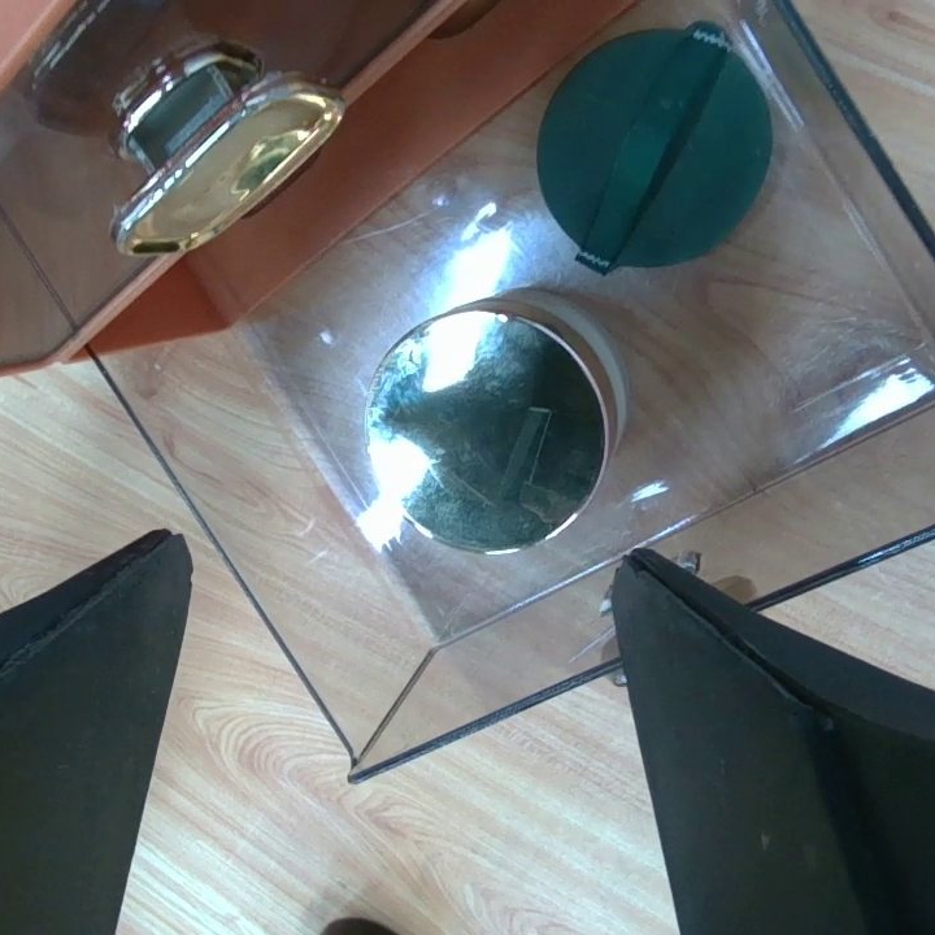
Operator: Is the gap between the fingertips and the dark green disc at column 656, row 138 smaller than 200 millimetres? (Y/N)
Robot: Y
